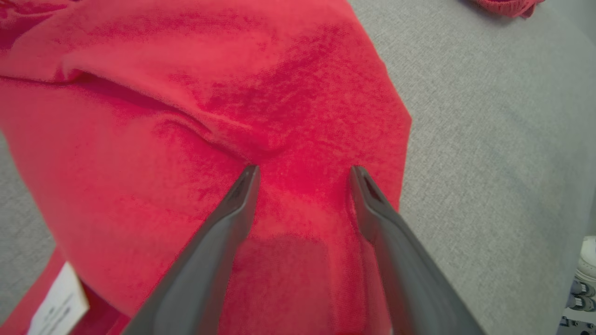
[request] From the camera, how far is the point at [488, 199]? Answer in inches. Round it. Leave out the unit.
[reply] 6
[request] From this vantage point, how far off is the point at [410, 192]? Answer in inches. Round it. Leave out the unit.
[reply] 5
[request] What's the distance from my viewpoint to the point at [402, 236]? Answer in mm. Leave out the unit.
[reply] 73
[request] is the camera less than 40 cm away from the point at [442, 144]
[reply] Yes
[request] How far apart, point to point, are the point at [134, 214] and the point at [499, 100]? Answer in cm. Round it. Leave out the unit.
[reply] 26
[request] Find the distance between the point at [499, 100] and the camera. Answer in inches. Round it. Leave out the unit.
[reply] 7
